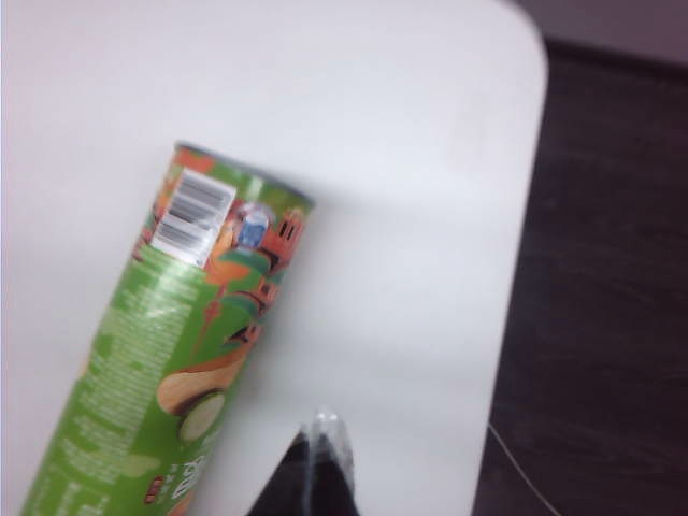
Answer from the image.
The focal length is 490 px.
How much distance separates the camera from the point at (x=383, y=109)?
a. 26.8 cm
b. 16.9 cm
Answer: a.
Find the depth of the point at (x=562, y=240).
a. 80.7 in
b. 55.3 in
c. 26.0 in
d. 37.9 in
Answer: d.
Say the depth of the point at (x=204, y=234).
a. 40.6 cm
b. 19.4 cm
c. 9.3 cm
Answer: b.
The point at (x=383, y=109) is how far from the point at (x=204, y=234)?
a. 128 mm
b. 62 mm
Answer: a.
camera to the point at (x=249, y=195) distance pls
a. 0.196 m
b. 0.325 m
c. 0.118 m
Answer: a.
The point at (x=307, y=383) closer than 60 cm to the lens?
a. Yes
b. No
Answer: a.
